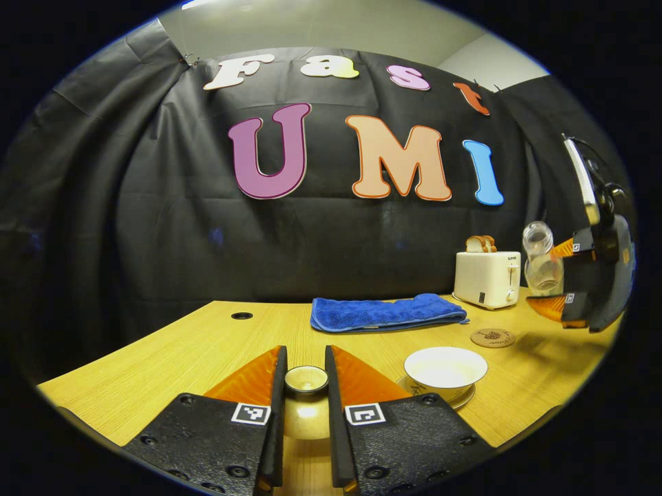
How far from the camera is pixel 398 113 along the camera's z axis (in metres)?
0.634

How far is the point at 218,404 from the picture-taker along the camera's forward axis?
0.059 m

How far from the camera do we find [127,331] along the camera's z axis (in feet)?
1.289

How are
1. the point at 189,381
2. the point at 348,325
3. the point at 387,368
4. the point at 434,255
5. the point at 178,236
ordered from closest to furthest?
the point at 189,381 → the point at 387,368 → the point at 348,325 → the point at 178,236 → the point at 434,255

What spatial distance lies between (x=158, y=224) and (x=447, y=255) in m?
0.904

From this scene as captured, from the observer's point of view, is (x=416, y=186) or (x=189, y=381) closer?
(x=189, y=381)

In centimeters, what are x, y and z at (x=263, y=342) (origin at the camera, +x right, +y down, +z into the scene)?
(-12.0, 19.6, 35.5)

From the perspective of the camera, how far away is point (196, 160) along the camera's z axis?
55.6 centimetres

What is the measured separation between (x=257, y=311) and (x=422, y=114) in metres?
0.950

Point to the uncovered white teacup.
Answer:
[445,368]

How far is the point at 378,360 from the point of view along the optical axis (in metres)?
0.294

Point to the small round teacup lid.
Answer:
(306, 379)

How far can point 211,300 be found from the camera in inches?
23.99

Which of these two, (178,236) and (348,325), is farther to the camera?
(178,236)

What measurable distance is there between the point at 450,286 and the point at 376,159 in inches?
21.06

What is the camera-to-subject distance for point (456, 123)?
2.125 feet

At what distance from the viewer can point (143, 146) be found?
41.4cm

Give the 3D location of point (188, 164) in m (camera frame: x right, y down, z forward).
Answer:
(-0.439, -0.307, 0.543)

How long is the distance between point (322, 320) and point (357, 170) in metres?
0.486
